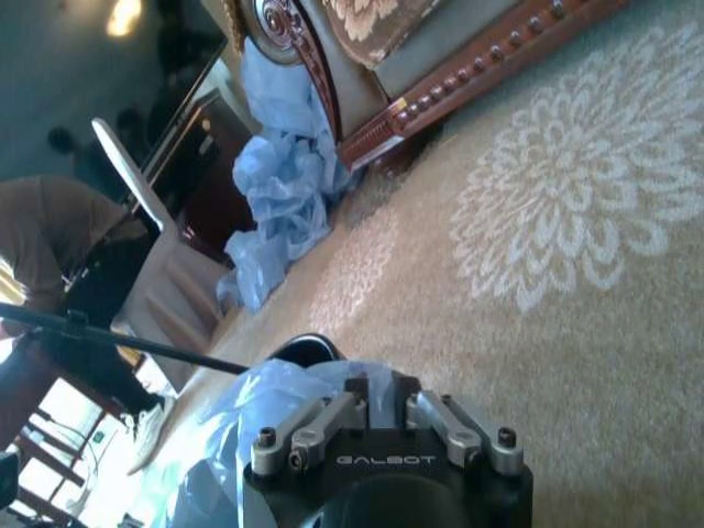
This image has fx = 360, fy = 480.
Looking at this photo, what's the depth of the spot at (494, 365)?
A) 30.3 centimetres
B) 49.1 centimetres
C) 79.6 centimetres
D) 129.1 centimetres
B

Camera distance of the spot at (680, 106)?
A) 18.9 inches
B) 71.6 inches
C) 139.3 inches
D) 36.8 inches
A

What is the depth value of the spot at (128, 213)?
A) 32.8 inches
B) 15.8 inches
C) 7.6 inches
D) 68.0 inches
D

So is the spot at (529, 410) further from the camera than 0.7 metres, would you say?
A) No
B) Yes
A

